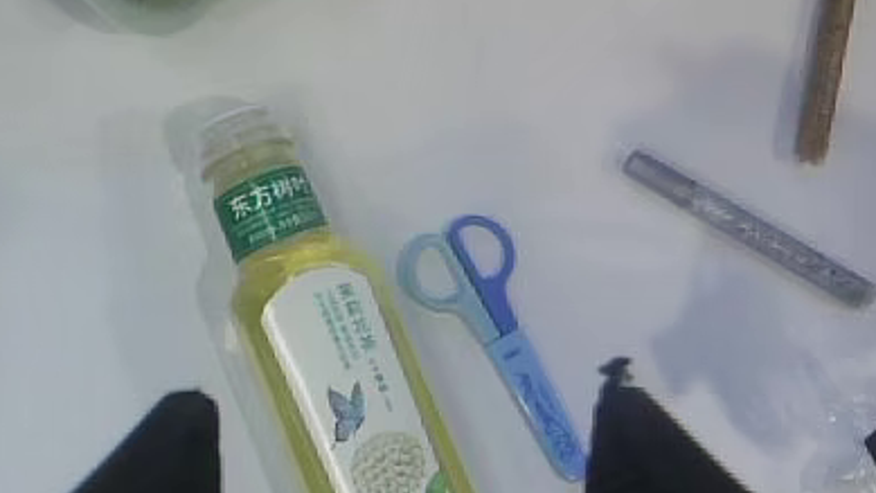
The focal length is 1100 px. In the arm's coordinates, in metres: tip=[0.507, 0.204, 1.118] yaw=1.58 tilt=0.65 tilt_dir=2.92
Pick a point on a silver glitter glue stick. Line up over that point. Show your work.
Silver glitter glue stick: at (746, 226)
Spot straight below the gripper: (248, 471)
Error right in the picture: about 0.224 m
Error up in the picture: about 0.111 m
Picture right, in the arm's axes = (cos(yaw), sin(yaw)) = (cos(1.58), sin(1.58)) = (-0.009, 1.000)
Picture up, in the arm's axes = (-sin(yaw), cos(yaw)) = (-1.000, -0.009)
Move = error right * picture right + error up * picture up = 0.224 * (-0.009, 1.000) + 0.111 * (-1.000, -0.009) = (-0.113, 0.223) m
Target = tip + move = (0.507, 0.204) + (-0.113, 0.223) = (0.394, 0.427) m
Distance to move = sqrt((-0.113)^2 + 0.223^2) = 0.250 m
Lined up before the move (within 0.02 m)? 0.250 >= 0.02, so no
